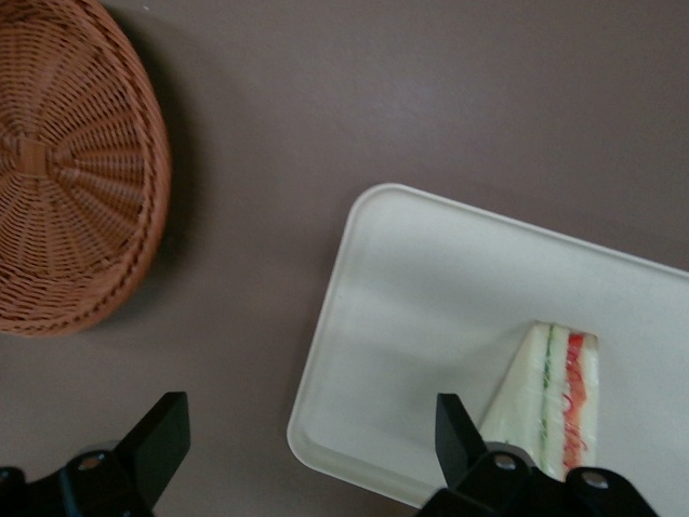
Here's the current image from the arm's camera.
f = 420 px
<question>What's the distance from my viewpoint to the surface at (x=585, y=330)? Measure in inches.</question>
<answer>13 inches</answer>
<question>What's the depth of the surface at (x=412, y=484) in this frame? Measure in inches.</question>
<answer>15 inches</answer>
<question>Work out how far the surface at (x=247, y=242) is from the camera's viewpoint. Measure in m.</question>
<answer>0.36 metres</answer>
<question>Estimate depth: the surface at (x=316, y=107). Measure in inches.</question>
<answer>13 inches</answer>
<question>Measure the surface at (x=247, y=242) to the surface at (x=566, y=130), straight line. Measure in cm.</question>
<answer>26 centimetres</answer>
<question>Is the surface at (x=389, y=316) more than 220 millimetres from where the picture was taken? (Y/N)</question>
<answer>Y</answer>
